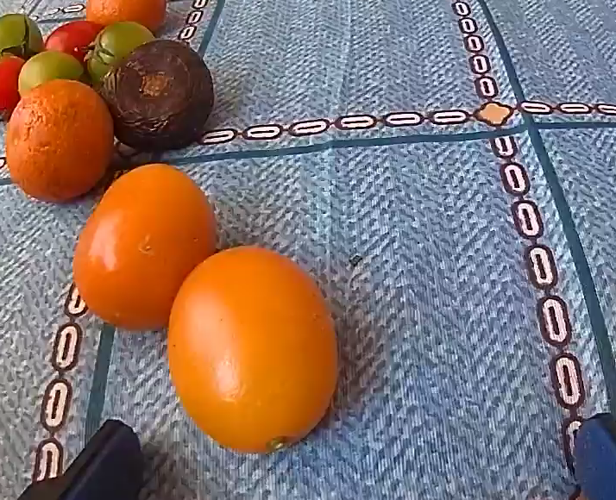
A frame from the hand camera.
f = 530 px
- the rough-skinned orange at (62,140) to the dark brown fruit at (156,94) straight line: 3.6 cm
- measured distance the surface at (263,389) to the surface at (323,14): 19.0 cm
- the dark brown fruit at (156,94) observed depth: 16.7 cm
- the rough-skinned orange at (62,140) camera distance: 14.5 cm
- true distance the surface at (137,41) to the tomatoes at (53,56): 3.5 cm
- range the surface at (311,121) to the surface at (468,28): 9.1 cm
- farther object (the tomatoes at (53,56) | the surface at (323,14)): The surface at (323,14)
